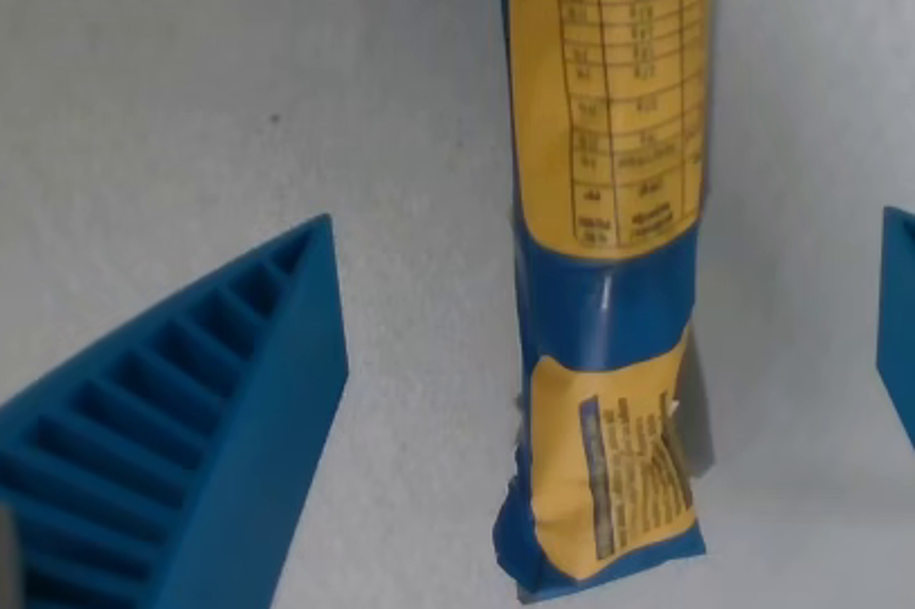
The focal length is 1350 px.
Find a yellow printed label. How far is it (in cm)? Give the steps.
Pixel: (605, 43)
Edges: (513, 102), (704, 102)
Size in pixels = 704 - 513 = 191 px
Physical size ≈ 3.1 cm
Distance = focal length · physical size / size in pixels = 1350 · 3.1 / 191 = 21.9 cm
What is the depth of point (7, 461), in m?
0.106
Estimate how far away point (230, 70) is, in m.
0.243
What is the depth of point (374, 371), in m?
0.272
